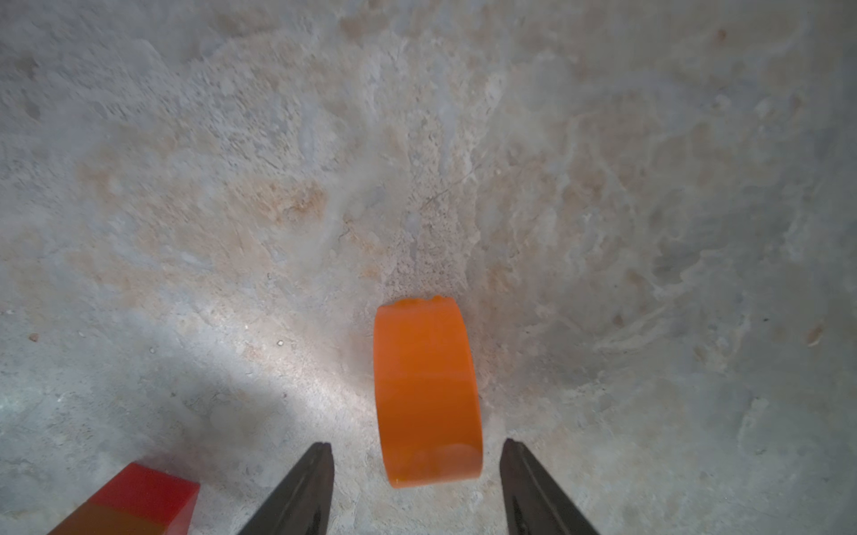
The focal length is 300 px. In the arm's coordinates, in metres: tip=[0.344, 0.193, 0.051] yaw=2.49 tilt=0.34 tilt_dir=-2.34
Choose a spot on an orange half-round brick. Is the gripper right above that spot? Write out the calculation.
Orange half-round brick: pixel (425, 384)
Spot straight below the gripper: (417, 444)
Gap right in the image ≈ 0.002 m
Gap up in the image ≈ 0.019 m
Image right, in the arm's axes = (cos(yaw), sin(yaw)) = (cos(2.49), sin(2.49)) = (-0.795, 0.606)
Image up, in the arm's axes = (-sin(yaw), cos(yaw)) = (-0.606, -0.795)
Move = gap right · image right + gap up · image up = 0.002 · (-0.795, 0.606) + 0.019 · (-0.606, -0.795) = (-0.013, -0.014) m
New position = tip + move = (0.344, 0.193) + (-0.013, -0.014) = (0.331, 0.179) m
Distance to move = √((-0.013)² + (-0.014)²) = 0.019 m
Lined up (within 0.02 m)? 0.019 < 0.02, so yes
